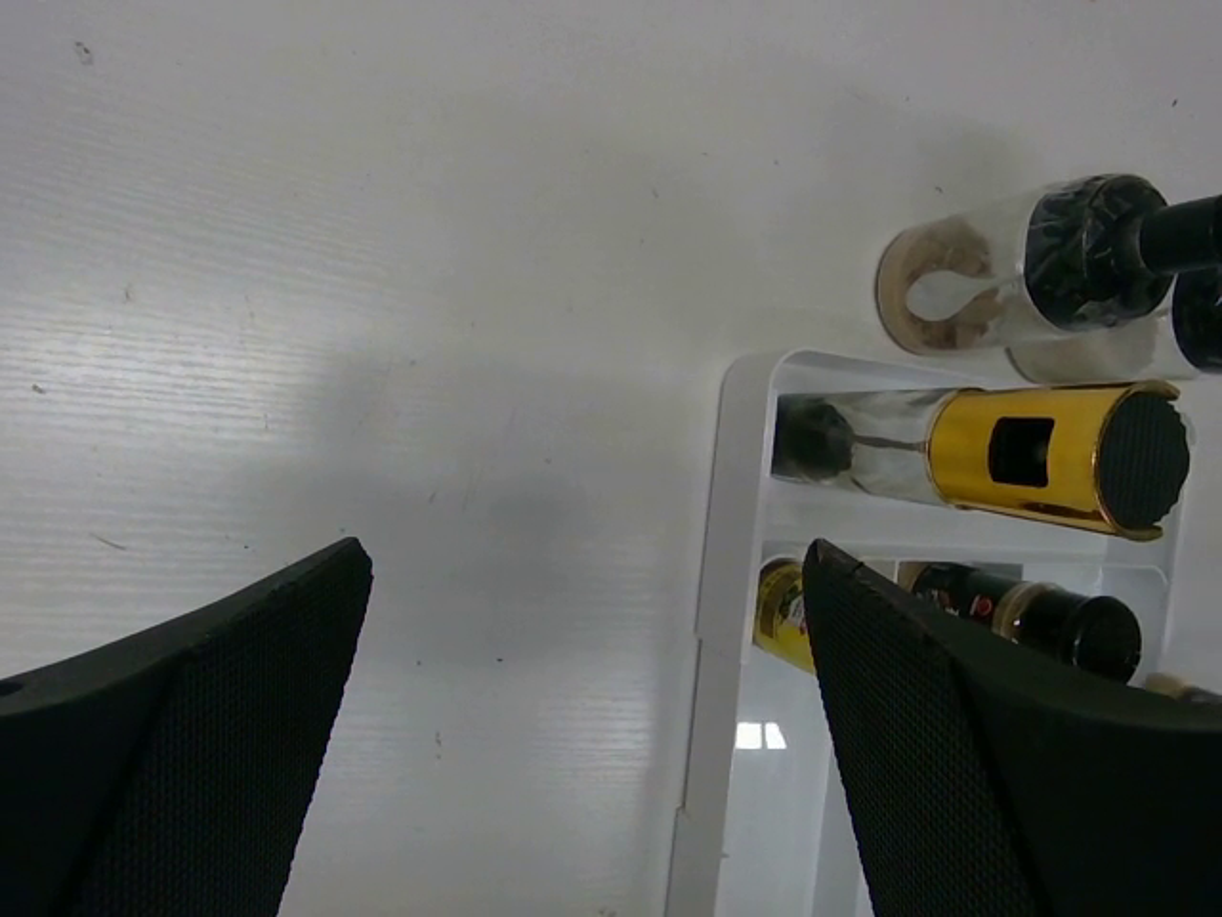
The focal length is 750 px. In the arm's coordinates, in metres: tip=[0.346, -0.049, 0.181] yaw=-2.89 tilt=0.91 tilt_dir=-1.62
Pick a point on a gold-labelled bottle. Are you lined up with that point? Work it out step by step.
Gold-labelled bottle: at (1032, 455)
Going straight down, the gripper lands at: (450, 494)
Offset right in the picture ≈ 0.137 m
Offset up in the picture ≈ 0.019 m
Picture right, in the arm's axes = (cos(yaw), sin(yaw)) = (cos(-2.89), sin(-2.89)) = (-0.969, -0.249)
Picture up, in the arm's axes = (-sin(yaw), cos(yaw)) = (0.249, -0.969)
Move = offset right × picture right + offset up × picture up = 0.137 × (-0.969, -0.249) + 0.019 × (0.249, -0.969) = (-0.128, -0.053) m
Goal = tip + move = (0.346, -0.049) + (-0.128, -0.053) = (0.218, -0.102) m
Length of the move = √((-0.128)² + (-0.053)²) = 0.139 m
Lined up (within 0.02 m)? 0.139 ≥ 0.02, so no
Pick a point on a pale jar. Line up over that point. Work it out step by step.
Pale jar: at (993, 277)
Going straight down, the gripper lands at: (450, 494)
Offset right in the picture ≈ 0.212 m
Offset up in the picture ≈ 0.092 m
Picture right, in the arm's axes = (cos(yaw), sin(yaw)) = (cos(-2.89), sin(-2.89)) = (-0.969, -0.249)
Picture up, in the arm's axes = (-sin(yaw), cos(yaw)) = (0.249, -0.969)
Move = offset right × picture right + offset up × picture up = 0.212 × (-0.969, -0.249) + 0.092 × (0.249, -0.969) = (-0.183, -0.142) m
Goal = tip + move = (0.346, -0.049) + (-0.183, -0.142) = (0.163, -0.191) m
Length of the move = √((-0.183)² + (-0.142)²) = 0.232 m
Lined up to begin with (within 0.02 m)? 0.232 ≥ 0.02, so no
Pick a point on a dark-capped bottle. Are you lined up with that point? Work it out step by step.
Dark-capped bottle: at (1041, 616)
Going straight down, the gripper lands at: (450, 494)
Offset right in the picture ≈ 0.224 m
Offset up in the picture ≈ -0.046 m
Picture right, in the arm's axes = (cos(yaw), sin(yaw)) = (cos(-2.89), sin(-2.89)) = (-0.969, -0.249)
Picture up, in the arm's axes = (-sin(yaw), cos(yaw)) = (0.249, -0.969)
Move = offset right × picture right + offset up × picture up = 0.224 × (-0.969, -0.249) + (-0.046) × (0.249, -0.969) = (-0.229, -0.011) m
Goal = tip + move = (0.346, -0.049) + (-0.229, -0.011) = (0.117, -0.060) m
Length of the move = √((-0.229)² + (-0.011)²) = 0.229 m
Lined up (within 0.02 m)? 0.229 ≥ 0.02, so no
